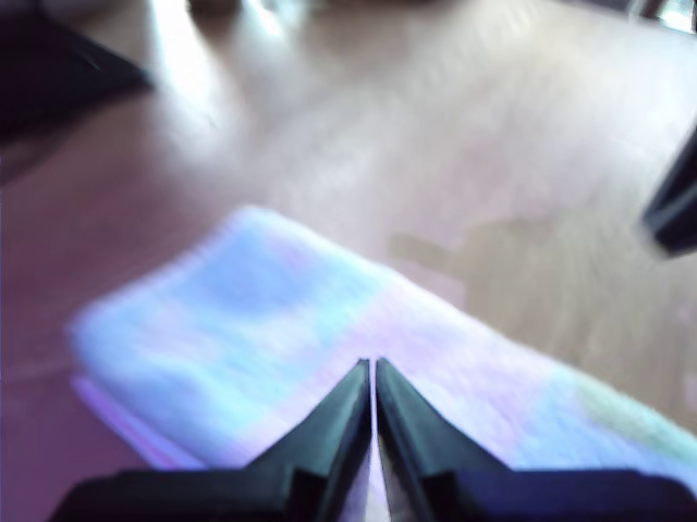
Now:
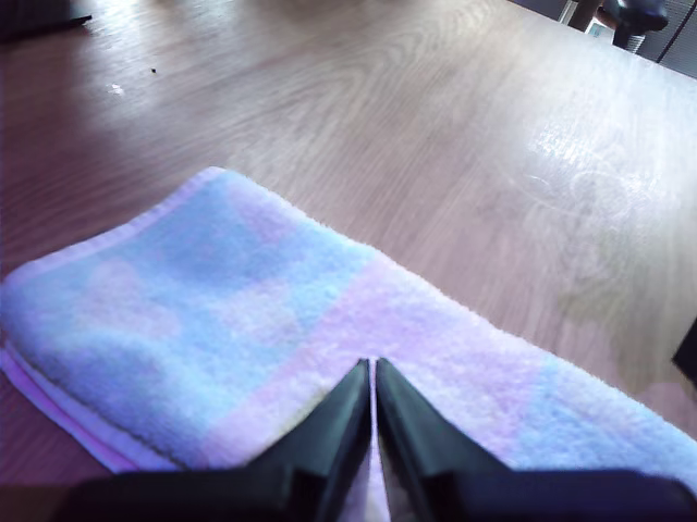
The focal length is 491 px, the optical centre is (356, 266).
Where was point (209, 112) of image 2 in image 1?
[258, 153]
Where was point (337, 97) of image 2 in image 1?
[374, 125]
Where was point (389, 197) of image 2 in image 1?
[419, 218]
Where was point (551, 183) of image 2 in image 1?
[590, 189]
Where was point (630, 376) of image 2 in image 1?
[660, 384]
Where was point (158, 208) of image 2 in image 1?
[209, 246]
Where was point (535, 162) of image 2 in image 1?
[574, 169]
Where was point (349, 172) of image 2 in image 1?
[382, 197]
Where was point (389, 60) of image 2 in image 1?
[428, 81]
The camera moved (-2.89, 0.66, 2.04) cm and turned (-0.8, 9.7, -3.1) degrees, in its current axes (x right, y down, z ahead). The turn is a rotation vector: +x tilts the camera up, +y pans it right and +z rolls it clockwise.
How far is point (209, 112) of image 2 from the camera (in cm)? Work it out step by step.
Match in image 1: (258, 153)
Lens distortion: small
Corrected for the turn = (258, 153) rotated by (0.8, -9.7, 3.1) degrees = (174, 132)
Shift in x = 174 − 209 = -35 px
Pixels from centre = 174 − 356 = -182 px
Depth = (focal length × move right − pixels from centre × move ahead) / shift = (491 × (-2.89) − (-182) × 2.04) / (-35) = (-1418.99 − (-371.28)) / (-35) = -1047.71 / (-35) = 29.9 cm
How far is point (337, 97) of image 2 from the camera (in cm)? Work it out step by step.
Match in image 1: (374, 125)
Lens distortion: small
Corrected for the turn = (374, 125) rotated by (0.8, -9.7, 3.1) degrees = (298, 115)
Shift in x = 298 − 337 = -39 px
Pixels from centre = 298 − 356 = -58 px
Depth = (focal length × move right − pixels from centre × move ahead) / shift = (491 × (-2.89) − (-58) × 2.04) / (-39) = (-1418.99 − (-118.32)) / (-39) = -1300.67 / (-39) = 33.4 cm
